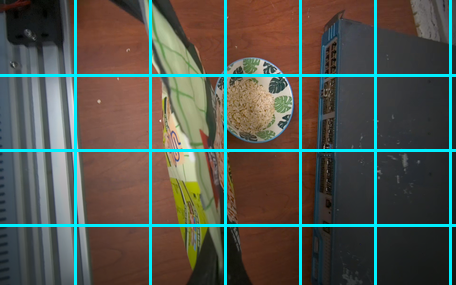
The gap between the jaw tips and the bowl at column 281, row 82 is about 232 millimetres.
